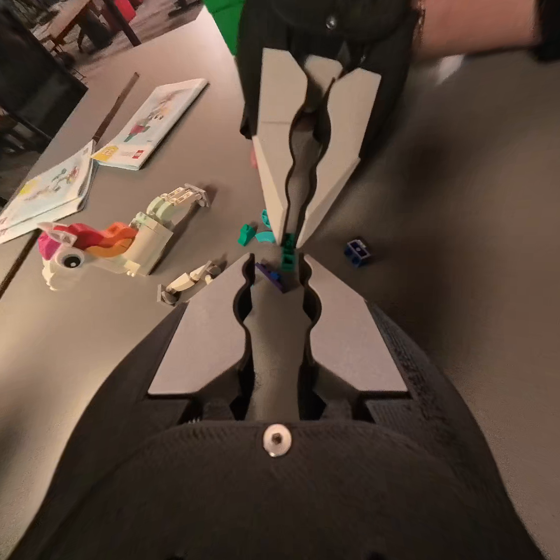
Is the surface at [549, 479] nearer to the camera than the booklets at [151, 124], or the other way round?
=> the surface at [549, 479]
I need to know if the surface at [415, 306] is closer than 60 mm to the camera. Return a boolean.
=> false
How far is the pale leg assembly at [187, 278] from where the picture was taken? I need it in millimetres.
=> roughly 196 mm
